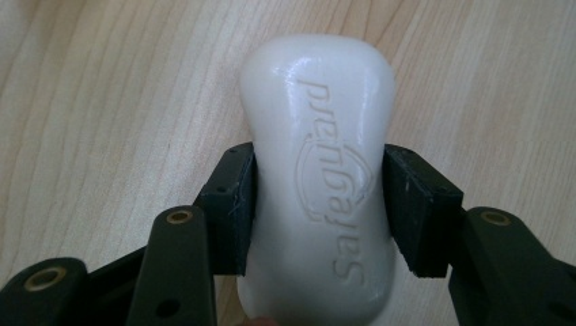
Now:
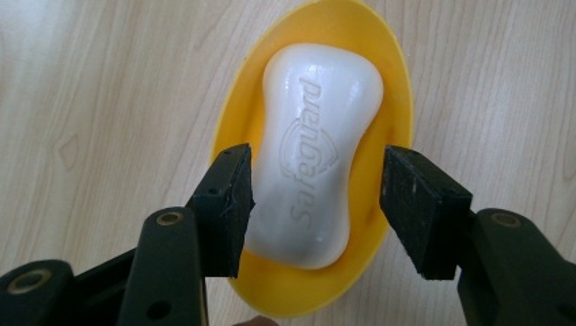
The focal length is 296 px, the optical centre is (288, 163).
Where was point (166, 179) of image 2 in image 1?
out of view
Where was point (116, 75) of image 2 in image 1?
out of view
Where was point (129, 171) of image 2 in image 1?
out of view
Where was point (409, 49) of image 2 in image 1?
out of view
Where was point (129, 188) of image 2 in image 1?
out of view
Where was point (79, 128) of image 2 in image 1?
out of view
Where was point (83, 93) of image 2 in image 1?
out of view
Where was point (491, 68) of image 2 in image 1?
out of view
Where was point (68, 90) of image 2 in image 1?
out of view
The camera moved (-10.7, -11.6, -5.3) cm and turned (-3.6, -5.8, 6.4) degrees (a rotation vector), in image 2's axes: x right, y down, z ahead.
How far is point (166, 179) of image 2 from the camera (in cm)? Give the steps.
In image 1: out of view, so can't triangulate
Depth by eye ≈ 16.9 cm
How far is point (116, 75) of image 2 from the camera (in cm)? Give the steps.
In image 1: out of view, so can't triangulate
Depth by eye ≈ 17.0 cm
